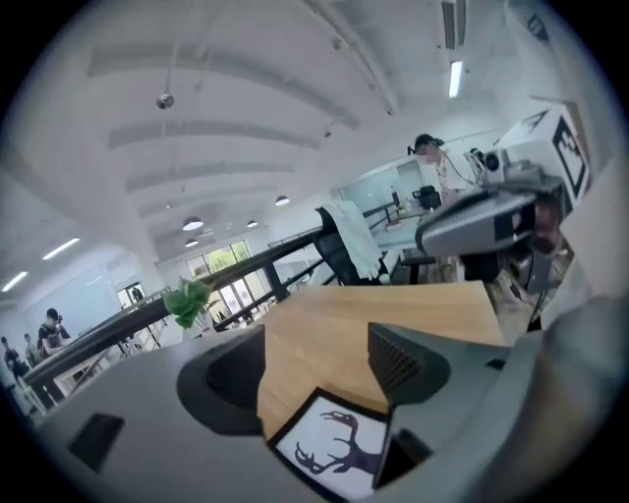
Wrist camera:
camera range to the spot at pixel x=362, y=145 (m): 3.7
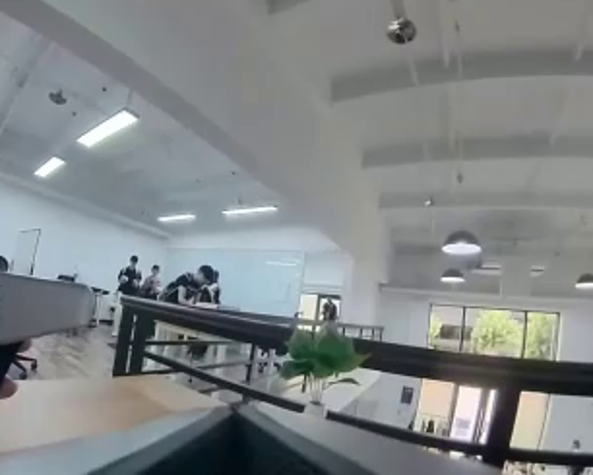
camera range to the spot at pixel x=256, y=113 (m): 2.1
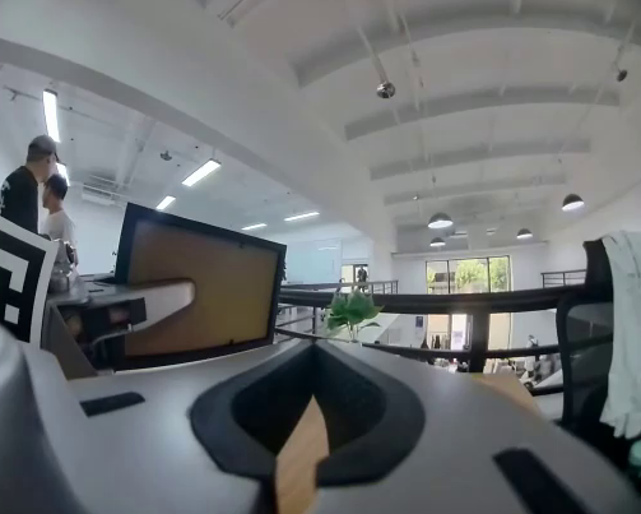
camera range to the spot at pixel x=250, y=181 (m): 4.0
